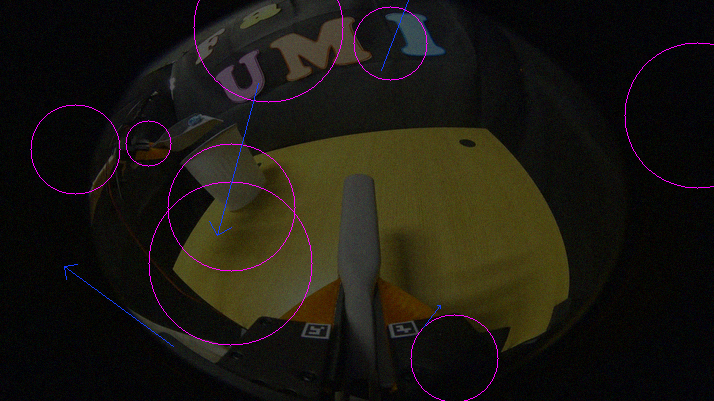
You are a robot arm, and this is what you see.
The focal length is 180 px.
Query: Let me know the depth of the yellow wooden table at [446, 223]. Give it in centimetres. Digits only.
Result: 33.4
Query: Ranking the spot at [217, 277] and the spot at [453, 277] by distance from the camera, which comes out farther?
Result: spot at [217, 277]
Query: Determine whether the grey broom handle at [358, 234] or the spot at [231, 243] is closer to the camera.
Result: grey broom handle at [358, 234]
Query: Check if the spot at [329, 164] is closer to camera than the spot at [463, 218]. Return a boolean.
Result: False
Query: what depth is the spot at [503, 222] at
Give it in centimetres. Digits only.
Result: 29.1
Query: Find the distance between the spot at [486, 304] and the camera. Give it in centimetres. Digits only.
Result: 19.0
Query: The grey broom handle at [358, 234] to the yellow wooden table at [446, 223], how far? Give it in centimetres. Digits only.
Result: 26.7
